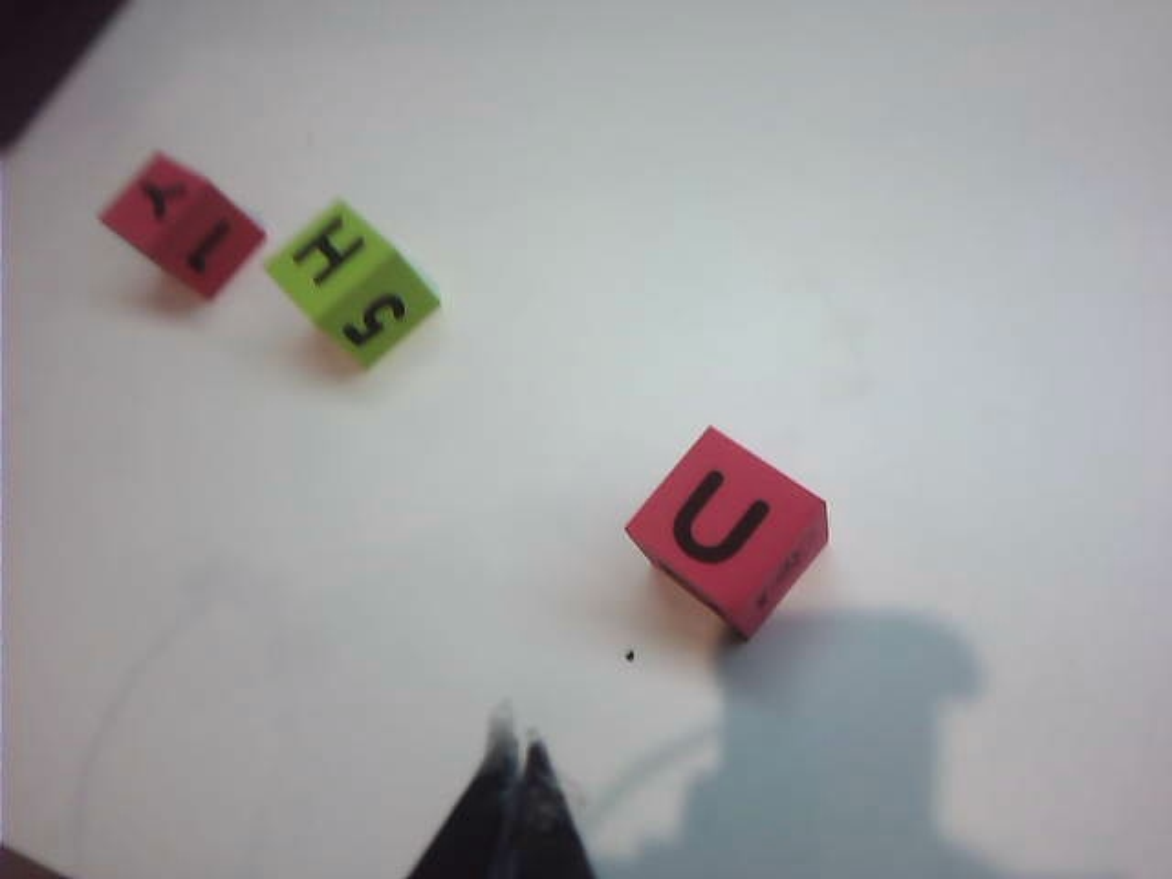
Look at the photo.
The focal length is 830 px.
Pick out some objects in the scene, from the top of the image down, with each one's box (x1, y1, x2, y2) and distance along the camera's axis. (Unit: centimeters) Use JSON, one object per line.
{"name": "red letter cube", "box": [101, 154, 264, 298], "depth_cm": 43.0}
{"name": "green letter cube", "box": [266, 200, 440, 366], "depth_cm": 38.3}
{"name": "red letter cube", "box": [626, 427, 828, 637], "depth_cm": 28.5}

